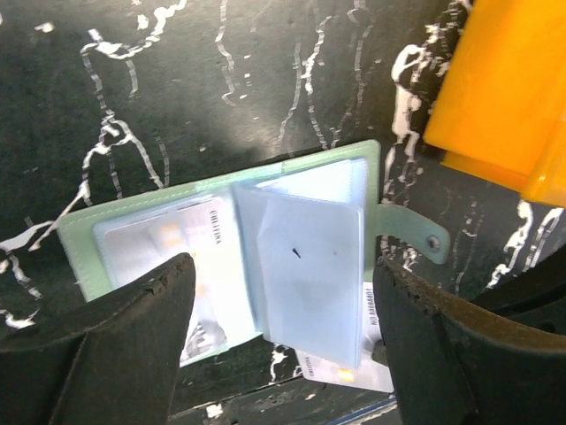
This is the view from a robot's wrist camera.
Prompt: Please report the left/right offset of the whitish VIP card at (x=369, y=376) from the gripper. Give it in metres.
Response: In the left-right direction, the whitish VIP card at (x=369, y=376) is displaced from the claw by 0.054 metres right.

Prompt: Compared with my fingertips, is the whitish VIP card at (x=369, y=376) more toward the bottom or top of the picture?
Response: The whitish VIP card at (x=369, y=376) is nearer the bottom of the picture than the fingertips.

